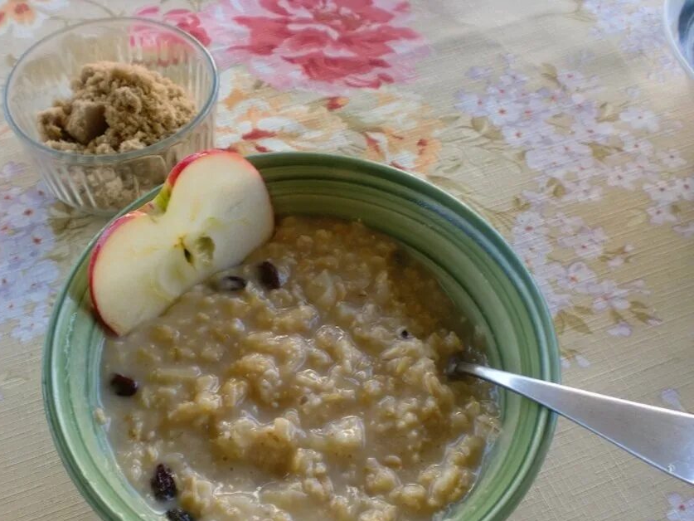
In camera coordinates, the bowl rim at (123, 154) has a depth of 45.1cm.
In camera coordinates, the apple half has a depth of 40.4cm.
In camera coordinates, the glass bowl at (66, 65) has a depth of 51.1cm.
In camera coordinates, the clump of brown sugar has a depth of 46.6cm.
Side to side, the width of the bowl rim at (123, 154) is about 8.5cm.
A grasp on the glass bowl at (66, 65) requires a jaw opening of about 8.6cm.
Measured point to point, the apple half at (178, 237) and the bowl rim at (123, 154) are 6.3cm apart.
